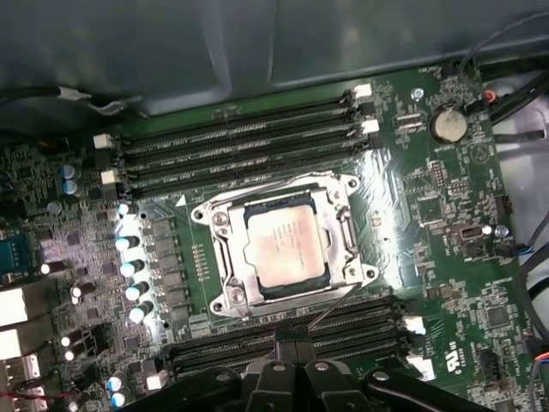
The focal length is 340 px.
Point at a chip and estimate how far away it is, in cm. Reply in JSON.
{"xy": [286, 244], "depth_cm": 19.7}
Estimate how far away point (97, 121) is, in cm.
19.4
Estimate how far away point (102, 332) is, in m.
0.20
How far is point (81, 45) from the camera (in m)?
0.12
